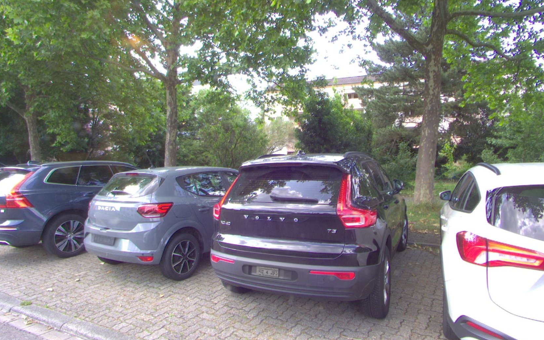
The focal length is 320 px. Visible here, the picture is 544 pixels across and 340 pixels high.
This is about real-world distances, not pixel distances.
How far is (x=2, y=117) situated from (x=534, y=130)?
37.6 metres

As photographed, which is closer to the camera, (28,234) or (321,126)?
(28,234)

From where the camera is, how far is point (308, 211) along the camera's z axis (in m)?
2.79

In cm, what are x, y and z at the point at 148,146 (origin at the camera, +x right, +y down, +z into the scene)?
(-1250, -227, 3303)

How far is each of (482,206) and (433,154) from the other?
21.7 ft

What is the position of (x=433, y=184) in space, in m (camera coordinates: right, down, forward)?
(4.31, 0.37, 8.54)

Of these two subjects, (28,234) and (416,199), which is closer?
(28,234)

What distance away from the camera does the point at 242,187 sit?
3189 mm

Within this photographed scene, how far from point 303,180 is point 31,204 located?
4.78m

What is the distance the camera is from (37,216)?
5293mm

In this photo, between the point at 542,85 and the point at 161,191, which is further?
the point at 542,85

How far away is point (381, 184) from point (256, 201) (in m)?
1.76

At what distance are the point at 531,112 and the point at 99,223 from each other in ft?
58.6

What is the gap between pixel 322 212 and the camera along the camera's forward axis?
2.76 m

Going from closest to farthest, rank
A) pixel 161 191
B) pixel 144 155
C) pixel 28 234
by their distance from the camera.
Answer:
pixel 161 191 < pixel 28 234 < pixel 144 155

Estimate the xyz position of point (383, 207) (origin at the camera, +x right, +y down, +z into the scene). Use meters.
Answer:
(1.15, 0.37, 3.31)

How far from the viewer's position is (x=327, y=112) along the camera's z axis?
15207mm

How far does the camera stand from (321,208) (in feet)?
9.20

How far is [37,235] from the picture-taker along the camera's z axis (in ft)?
17.3

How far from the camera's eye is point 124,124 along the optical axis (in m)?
24.2

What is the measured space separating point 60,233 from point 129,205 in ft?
7.73

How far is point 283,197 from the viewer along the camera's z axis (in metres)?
2.88

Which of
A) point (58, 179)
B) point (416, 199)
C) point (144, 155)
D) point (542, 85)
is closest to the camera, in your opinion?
point (58, 179)
